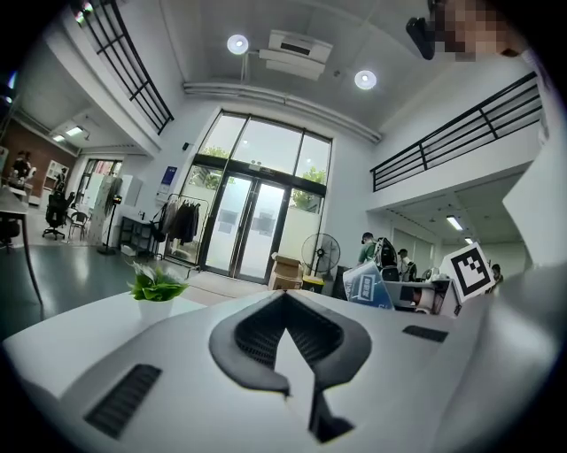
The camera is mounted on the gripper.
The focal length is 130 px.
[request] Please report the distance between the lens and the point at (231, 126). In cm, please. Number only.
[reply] 309.7
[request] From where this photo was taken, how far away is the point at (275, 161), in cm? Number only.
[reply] 319.4
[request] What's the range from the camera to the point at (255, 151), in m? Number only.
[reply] 3.130
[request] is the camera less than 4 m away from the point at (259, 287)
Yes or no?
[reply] yes
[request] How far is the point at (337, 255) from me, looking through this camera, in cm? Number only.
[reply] 280.4
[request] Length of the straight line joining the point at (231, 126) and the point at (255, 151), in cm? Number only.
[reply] 116.7
